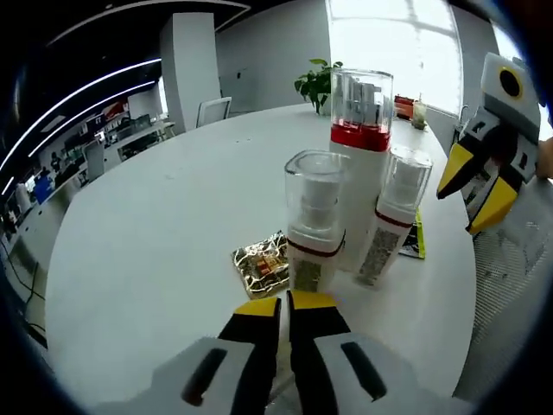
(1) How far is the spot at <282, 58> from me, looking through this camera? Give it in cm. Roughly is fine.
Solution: Roughly 208 centimetres from the viewpoint.
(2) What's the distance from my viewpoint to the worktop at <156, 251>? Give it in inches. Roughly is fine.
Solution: Roughly 8 inches.
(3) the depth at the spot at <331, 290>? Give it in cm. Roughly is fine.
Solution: Estimated at 15 centimetres.
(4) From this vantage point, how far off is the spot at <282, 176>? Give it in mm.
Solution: It's about 325 millimetres away.
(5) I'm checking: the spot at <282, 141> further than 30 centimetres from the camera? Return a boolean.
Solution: True
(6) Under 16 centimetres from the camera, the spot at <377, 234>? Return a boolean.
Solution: True
